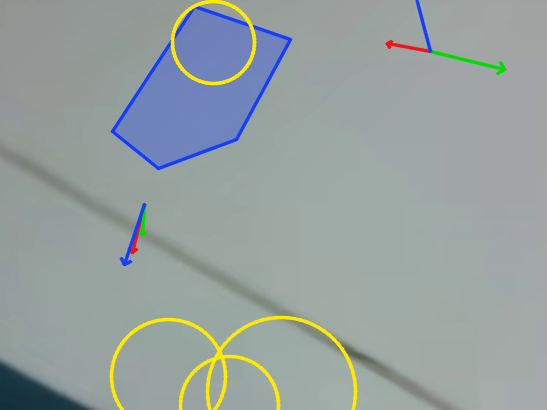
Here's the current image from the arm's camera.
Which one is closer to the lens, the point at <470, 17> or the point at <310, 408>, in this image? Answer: point at <310, 408>
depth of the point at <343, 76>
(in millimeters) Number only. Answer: 398
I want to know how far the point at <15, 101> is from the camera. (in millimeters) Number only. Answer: 340
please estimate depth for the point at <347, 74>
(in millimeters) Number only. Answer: 399
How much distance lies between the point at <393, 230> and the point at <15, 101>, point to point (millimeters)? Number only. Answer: 125
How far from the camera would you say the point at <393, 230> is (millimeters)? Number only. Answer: 359
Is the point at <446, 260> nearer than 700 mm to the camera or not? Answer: Yes
